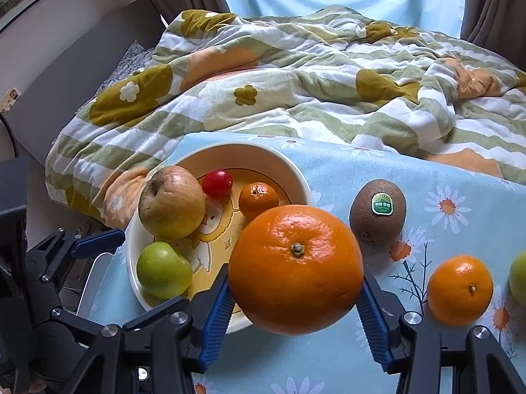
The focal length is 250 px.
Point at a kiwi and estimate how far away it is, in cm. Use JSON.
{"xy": [378, 218], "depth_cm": 19.6}
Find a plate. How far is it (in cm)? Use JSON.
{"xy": [289, 170], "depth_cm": 23.5}
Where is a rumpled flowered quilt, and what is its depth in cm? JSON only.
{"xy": [313, 86], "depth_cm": 60.1}
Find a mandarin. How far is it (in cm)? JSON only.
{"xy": [460, 291], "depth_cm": 14.4}
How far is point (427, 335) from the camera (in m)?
0.065
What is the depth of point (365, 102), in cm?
57.6
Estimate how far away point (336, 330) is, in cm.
18.9
